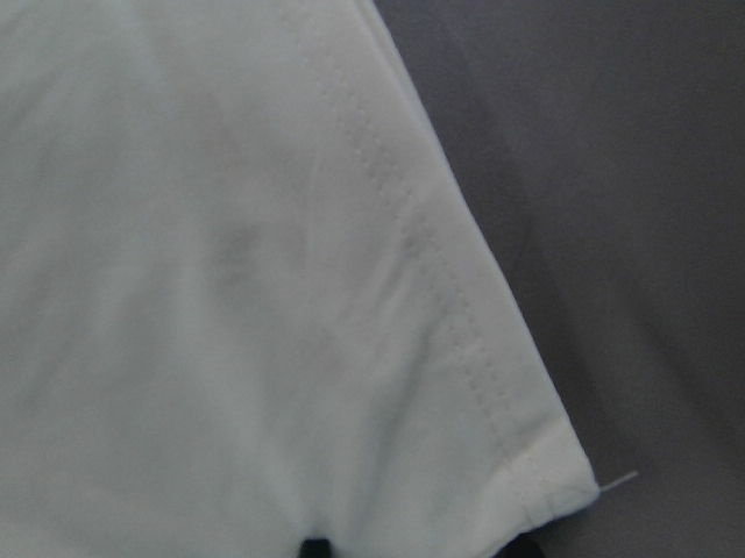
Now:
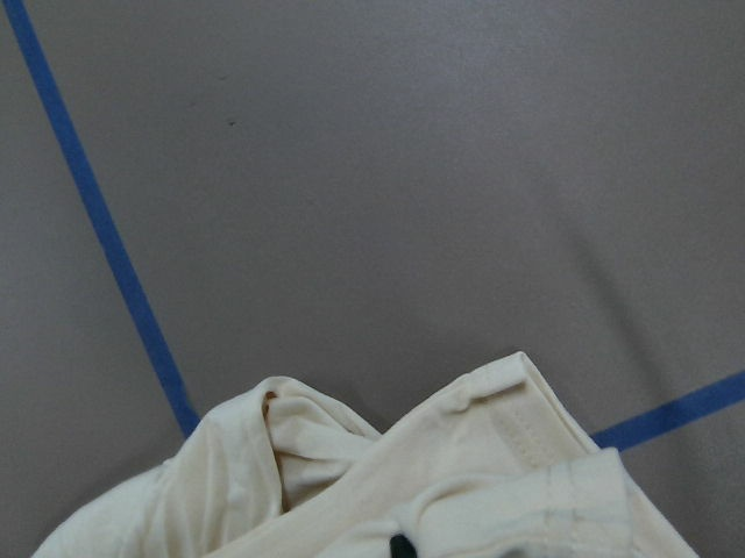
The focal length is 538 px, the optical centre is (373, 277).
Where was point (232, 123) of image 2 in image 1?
out of view
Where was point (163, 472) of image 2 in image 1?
out of view
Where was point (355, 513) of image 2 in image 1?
out of view
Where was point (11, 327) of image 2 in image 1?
out of view
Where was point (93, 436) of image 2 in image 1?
out of view
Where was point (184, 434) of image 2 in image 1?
out of view
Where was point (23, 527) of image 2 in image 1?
out of view
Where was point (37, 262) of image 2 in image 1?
out of view
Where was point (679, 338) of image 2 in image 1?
out of view
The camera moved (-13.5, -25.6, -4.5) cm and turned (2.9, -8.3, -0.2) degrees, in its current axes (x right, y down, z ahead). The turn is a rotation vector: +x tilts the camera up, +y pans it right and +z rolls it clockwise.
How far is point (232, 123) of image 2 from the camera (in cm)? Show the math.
In image 1: out of view, so can't triangulate
Estimated depth ≈ 24.0 cm
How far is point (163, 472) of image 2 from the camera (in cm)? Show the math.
In image 1: out of view, so can't triangulate
Estimated depth ≈ 22.0 cm
